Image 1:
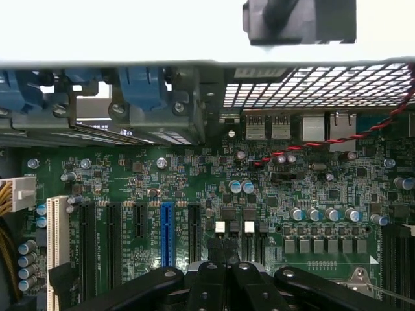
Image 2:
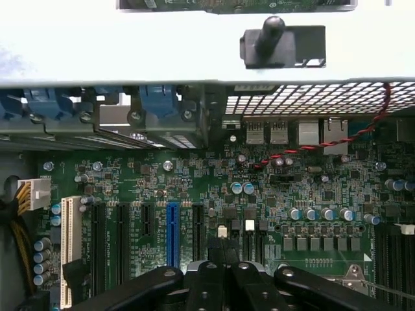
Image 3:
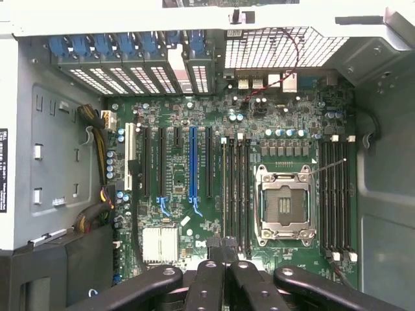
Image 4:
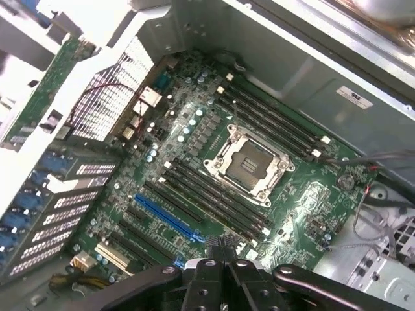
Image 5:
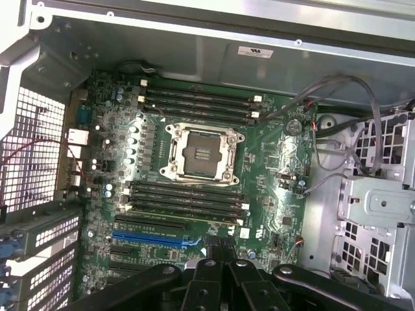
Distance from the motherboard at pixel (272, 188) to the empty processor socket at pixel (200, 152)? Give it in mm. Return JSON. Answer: {"answer_mm": 105}
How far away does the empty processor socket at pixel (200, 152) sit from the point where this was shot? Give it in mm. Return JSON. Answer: {"answer_mm": 331}
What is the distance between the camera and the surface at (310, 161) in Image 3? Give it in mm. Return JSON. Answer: {"answer_mm": 325}
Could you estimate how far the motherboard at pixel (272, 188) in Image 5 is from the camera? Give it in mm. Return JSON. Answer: {"answer_mm": 335}
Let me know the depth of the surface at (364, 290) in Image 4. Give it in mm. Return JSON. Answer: {"answer_mm": 248}
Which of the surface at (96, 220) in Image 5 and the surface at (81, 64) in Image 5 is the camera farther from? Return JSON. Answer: {"answer": "surface at (96, 220) in Image 5"}
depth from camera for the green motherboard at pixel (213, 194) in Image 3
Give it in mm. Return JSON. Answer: {"answer_mm": 329}
